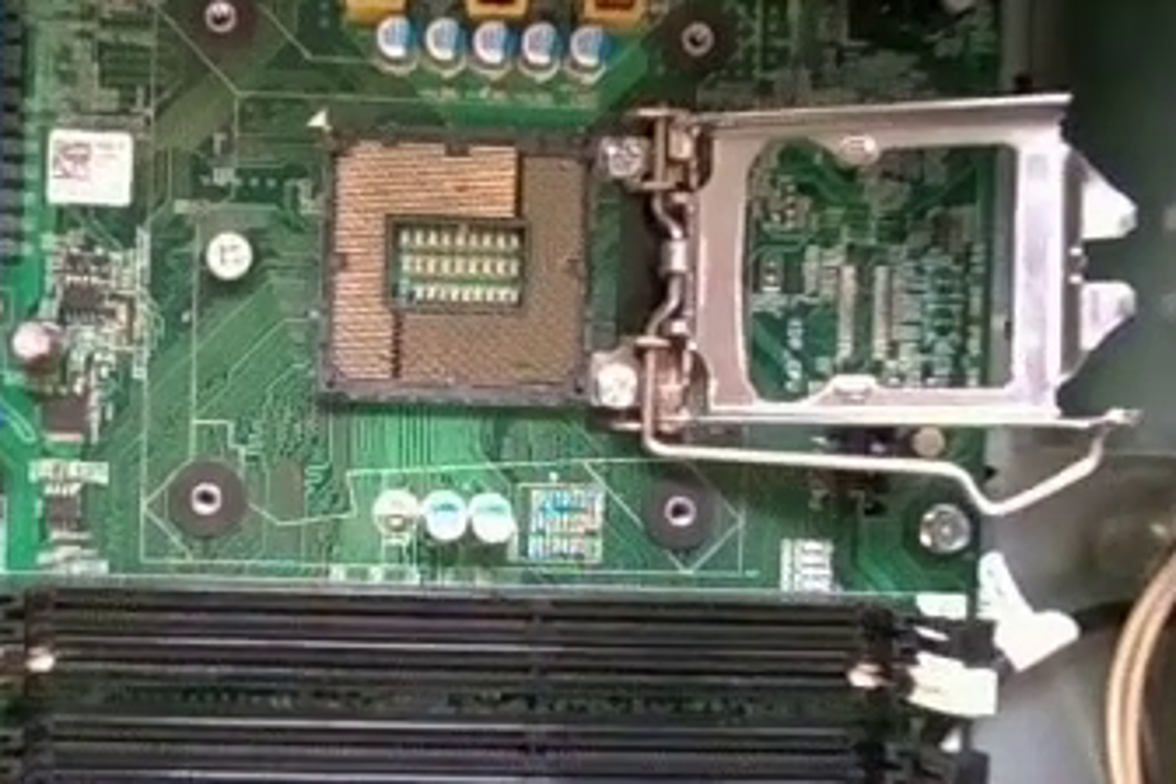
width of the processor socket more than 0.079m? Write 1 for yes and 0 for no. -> 0
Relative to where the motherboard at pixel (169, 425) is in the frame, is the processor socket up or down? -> up
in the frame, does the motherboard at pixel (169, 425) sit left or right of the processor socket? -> left
